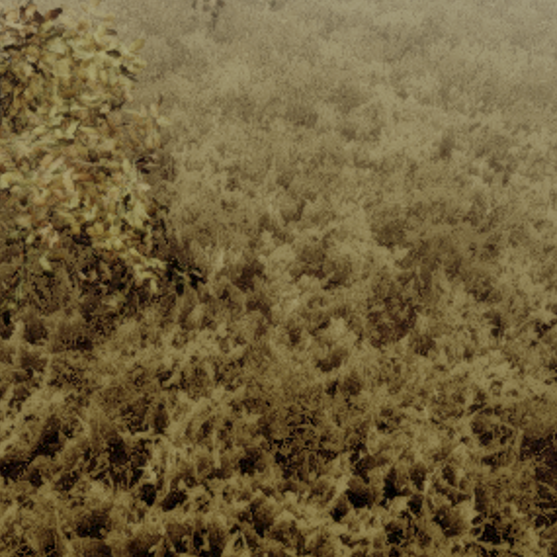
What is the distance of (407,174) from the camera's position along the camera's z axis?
5679 millimetres

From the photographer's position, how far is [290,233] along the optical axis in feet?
17.2

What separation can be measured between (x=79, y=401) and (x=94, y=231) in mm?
1249

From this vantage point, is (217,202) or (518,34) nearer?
(217,202)

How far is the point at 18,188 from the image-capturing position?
3.31 m

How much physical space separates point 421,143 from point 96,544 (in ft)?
14.1

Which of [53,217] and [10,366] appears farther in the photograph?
[53,217]

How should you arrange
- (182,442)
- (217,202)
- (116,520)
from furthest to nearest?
(217,202) > (182,442) > (116,520)

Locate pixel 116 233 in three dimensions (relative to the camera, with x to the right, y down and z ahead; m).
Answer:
(-0.97, -0.29, 3.75)

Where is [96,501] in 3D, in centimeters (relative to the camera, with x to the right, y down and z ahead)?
(-98, 117, 359)

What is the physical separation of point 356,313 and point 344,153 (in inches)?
69.5

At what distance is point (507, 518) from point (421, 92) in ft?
15.7

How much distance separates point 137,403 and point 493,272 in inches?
119

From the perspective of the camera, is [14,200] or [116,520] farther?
[14,200]

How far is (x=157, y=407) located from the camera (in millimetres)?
4026

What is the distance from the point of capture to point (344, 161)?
19.2ft

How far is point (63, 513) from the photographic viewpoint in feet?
11.4

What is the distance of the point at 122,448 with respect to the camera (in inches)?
160

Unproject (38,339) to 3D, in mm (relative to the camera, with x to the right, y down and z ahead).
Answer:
(-1669, 387, 4455)

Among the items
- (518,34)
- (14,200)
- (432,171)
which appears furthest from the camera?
(518,34)

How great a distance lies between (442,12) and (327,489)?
656 cm

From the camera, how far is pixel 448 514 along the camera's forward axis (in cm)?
393

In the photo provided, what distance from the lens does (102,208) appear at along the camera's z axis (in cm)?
395
